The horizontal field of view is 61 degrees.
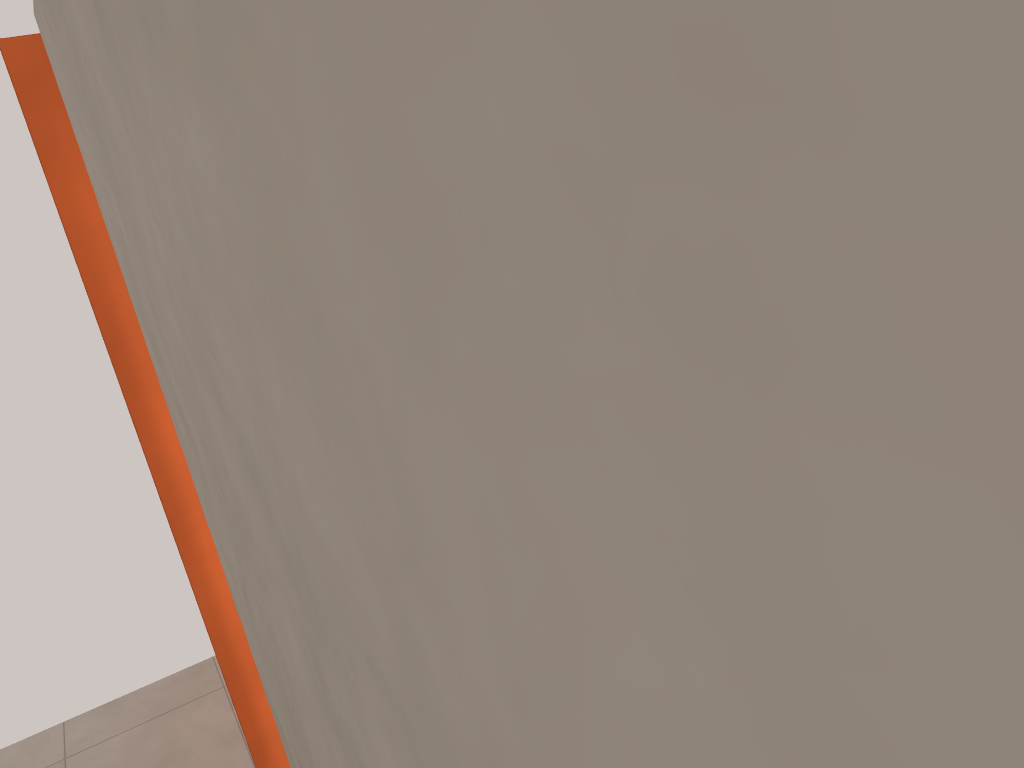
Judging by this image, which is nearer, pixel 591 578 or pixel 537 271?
pixel 537 271

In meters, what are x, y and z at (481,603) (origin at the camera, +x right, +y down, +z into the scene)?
(-0.012, 0.089, 0.353)

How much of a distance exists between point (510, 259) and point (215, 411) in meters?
0.891

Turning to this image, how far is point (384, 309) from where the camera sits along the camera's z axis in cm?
34.2

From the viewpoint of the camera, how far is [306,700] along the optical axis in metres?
1.207

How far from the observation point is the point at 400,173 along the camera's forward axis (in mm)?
282

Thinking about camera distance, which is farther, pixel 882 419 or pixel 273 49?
pixel 273 49

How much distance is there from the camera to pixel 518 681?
1.125 ft

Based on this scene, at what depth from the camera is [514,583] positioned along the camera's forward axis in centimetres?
31.1

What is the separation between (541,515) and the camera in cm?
27.0

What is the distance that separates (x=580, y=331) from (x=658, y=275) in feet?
0.127

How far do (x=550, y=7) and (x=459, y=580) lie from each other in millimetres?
251

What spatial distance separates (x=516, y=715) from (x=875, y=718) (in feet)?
0.728

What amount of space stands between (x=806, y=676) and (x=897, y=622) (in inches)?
1.33

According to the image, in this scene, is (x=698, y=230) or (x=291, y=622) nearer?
(x=698, y=230)

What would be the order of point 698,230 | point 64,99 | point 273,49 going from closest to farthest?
point 698,230 < point 273,49 < point 64,99

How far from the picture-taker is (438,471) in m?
0.348

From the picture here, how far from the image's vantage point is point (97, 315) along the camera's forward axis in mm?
2053

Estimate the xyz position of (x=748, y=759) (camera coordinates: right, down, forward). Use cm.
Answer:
(5.6, 8.9, 20.6)

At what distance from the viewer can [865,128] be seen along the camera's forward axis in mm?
123

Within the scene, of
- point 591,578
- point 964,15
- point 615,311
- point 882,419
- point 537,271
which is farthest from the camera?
point 591,578

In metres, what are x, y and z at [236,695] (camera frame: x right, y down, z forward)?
(-0.757, 0.855, 2.380)

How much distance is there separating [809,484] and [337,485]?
415 mm
